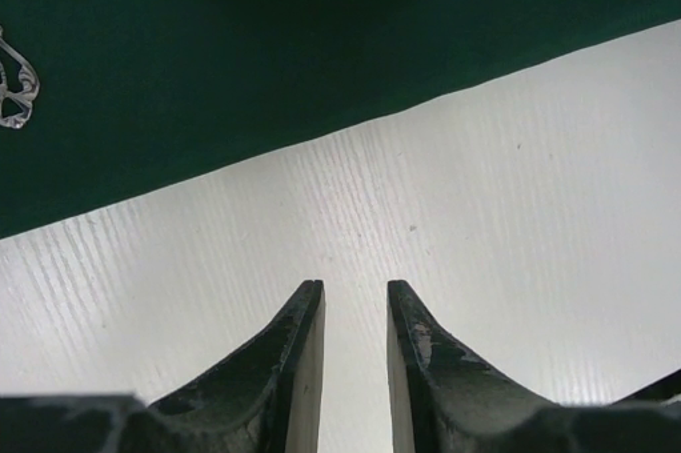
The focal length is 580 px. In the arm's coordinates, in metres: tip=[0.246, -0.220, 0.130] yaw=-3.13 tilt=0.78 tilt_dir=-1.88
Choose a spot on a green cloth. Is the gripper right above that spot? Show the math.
Green cloth: at (209, 63)
Spot straight below the gripper: (279, 222)
Gap right in the image ~ -0.028 m
Gap up in the image ~ 0.068 m
Image right, in the arm's axes = (cos(yaw), sin(yaw)) = (cos(-3.13), sin(-3.13)) = (-1.000, -0.012)
Image up, in the arm's axes = (-sin(yaw), cos(yaw)) = (0.012, -1.000)
Move = gap right * image right + gap up * image up = -0.028 * (-1.000, -0.012) + 0.068 * (0.012, -1.000) = (0.029, -0.068) m
Goal = tip + move = (0.246, -0.220) + (0.029, -0.068) = (0.275, -0.288) m
Distance to move = sqrt(0.029**2 + (-0.068)**2) = 0.074 m
Lined up (within 0.02 m)? 0.074 >= 0.02, so no
